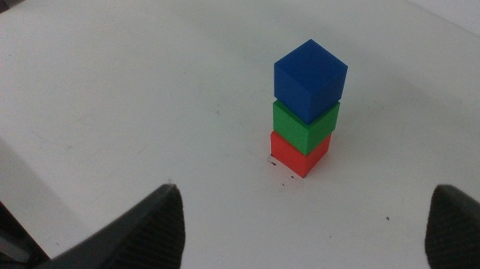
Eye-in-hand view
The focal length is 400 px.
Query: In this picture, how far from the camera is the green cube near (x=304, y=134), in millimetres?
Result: 395
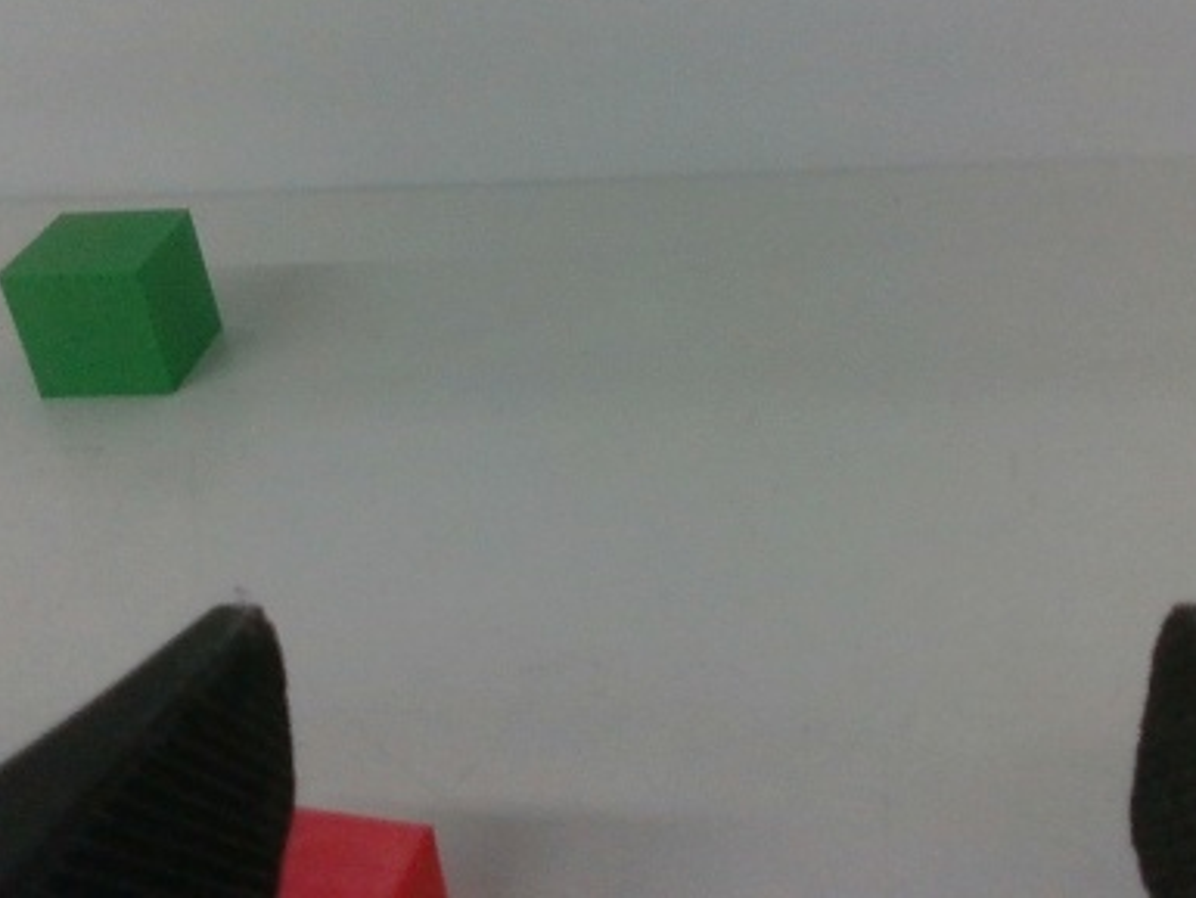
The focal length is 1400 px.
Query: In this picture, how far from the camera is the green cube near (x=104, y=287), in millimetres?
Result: 479
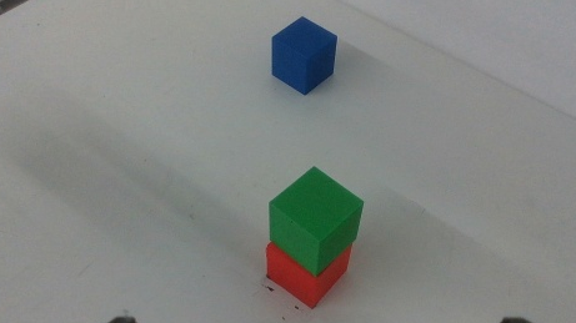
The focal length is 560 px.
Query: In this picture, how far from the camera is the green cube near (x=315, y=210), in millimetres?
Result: 397
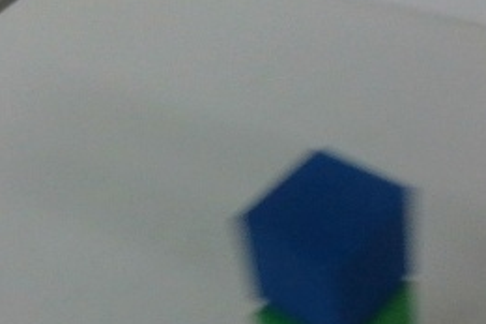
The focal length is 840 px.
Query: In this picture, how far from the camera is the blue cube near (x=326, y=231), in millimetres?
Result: 314
